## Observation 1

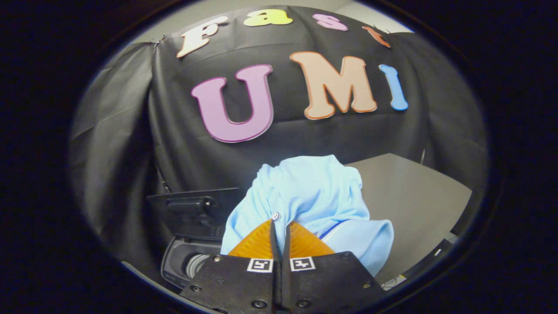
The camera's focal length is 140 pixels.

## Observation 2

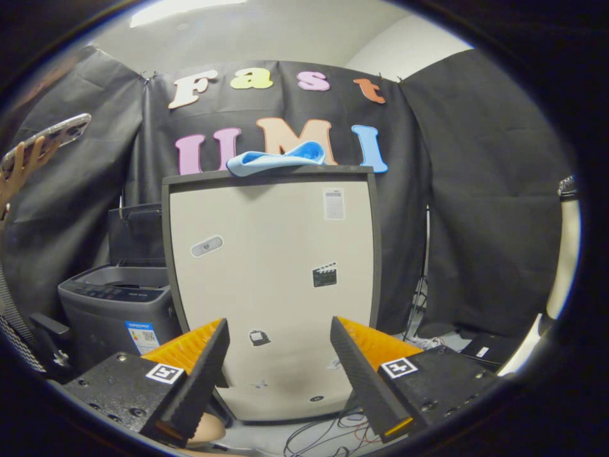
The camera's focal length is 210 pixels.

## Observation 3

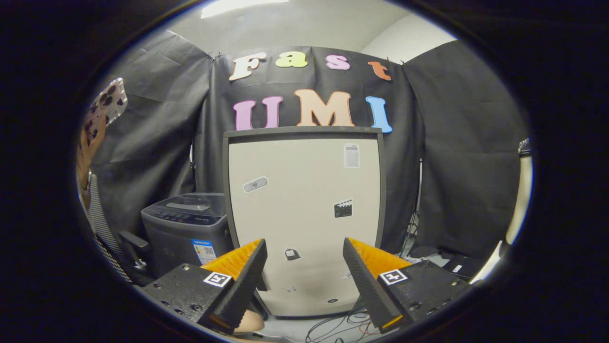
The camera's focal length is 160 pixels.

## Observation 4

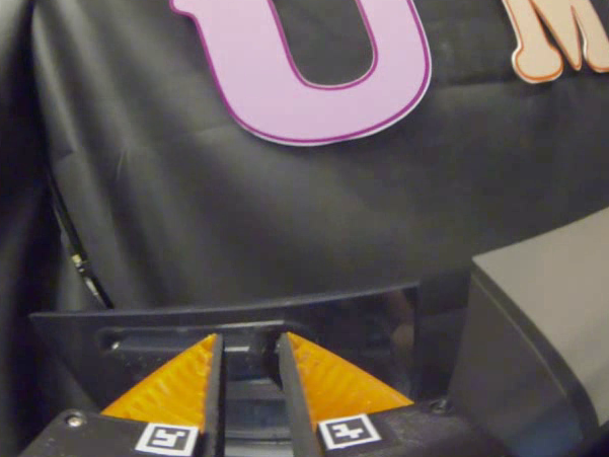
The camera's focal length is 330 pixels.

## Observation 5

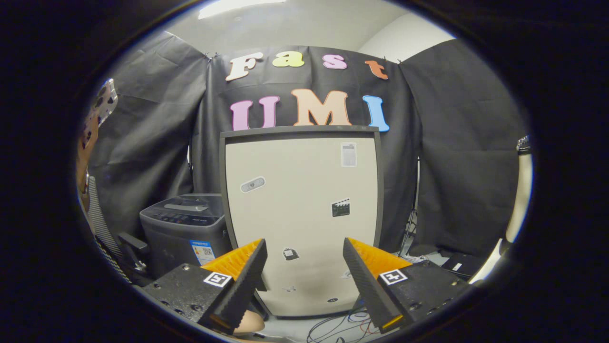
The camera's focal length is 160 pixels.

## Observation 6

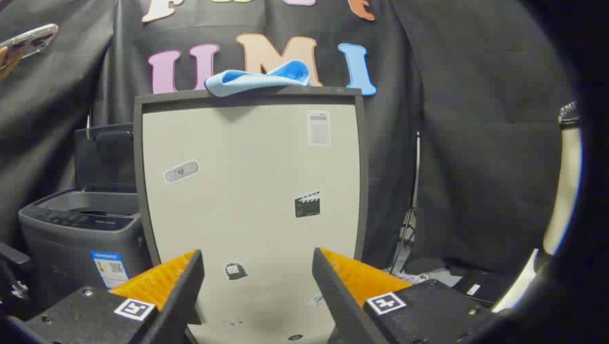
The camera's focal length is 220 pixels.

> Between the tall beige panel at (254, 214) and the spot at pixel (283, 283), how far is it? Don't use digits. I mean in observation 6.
seventeen centimetres
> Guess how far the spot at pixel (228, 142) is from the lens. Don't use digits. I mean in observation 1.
forty-nine centimetres
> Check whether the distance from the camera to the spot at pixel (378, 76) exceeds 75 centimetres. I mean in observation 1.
no
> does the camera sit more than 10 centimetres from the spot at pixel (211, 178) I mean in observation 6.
yes
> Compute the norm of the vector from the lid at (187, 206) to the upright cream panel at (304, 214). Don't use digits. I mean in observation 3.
forty-three centimetres
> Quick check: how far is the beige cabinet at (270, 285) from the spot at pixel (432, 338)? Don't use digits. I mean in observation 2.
one hundred thirty-nine centimetres
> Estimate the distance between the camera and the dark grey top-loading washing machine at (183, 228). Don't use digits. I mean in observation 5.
thirty-two centimetres
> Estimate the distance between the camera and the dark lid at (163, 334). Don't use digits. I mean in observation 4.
twenty-two centimetres
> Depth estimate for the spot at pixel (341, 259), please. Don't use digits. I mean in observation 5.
thirty-five centimetres
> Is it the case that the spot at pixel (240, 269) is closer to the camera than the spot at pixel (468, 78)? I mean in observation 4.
no
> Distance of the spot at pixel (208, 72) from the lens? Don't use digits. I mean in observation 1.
thirty-eight centimetres
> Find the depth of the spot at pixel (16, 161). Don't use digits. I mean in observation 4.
thirty-two centimetres
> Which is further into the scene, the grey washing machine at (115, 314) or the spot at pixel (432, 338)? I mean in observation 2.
the spot at pixel (432, 338)
